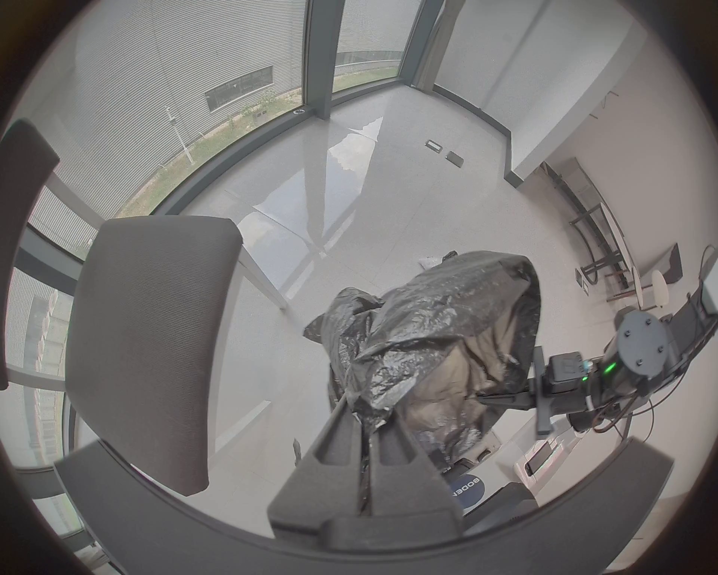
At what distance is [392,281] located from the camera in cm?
72.6

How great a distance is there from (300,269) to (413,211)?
1.879 feet

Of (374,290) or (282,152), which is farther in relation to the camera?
(282,152)

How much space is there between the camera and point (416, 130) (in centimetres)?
111.6

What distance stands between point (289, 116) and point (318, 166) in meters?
0.441

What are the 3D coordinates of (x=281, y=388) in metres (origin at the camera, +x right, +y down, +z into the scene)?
(-0.244, 0.317, 0.549)

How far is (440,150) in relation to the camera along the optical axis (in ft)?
3.550

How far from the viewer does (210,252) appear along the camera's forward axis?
0.205 meters

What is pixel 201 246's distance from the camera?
0.667 ft

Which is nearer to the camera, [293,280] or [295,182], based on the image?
[293,280]

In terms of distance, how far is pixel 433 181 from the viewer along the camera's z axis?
3.117 feet

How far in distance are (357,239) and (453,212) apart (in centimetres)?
55.3

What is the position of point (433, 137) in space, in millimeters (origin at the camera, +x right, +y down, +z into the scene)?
(546, -1096, 1132)

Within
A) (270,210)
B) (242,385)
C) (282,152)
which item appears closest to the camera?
(242,385)

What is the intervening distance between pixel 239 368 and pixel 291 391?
7.23 inches

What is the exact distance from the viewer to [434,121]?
1.236 m

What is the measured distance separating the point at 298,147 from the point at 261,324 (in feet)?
2.959

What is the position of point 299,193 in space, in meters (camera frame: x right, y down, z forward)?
(-0.258, -0.411, 0.770)

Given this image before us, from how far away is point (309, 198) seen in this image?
77.1 centimetres

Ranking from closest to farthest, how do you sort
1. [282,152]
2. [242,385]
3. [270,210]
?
[242,385]
[270,210]
[282,152]

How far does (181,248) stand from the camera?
197mm

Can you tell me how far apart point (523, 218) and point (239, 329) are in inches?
68.59

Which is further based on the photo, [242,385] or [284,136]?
[284,136]
